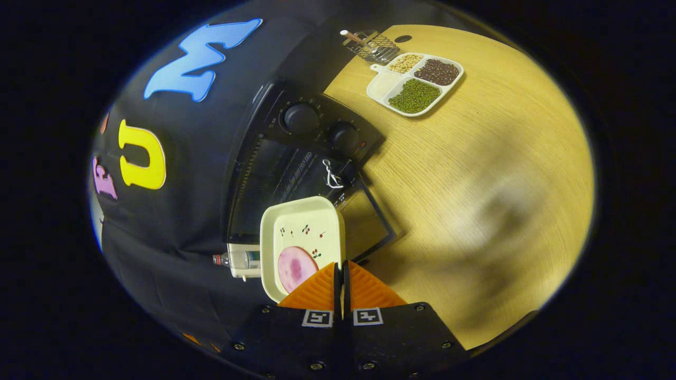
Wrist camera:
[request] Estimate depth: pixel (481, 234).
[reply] 13.3 cm
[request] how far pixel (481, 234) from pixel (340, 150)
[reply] 21.2 cm
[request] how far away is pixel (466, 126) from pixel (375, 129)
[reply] 12.8 cm
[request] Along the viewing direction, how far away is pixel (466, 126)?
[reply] 15.2 cm
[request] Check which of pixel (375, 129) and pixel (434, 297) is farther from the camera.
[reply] pixel (375, 129)
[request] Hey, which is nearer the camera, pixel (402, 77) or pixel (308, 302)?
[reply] pixel (308, 302)
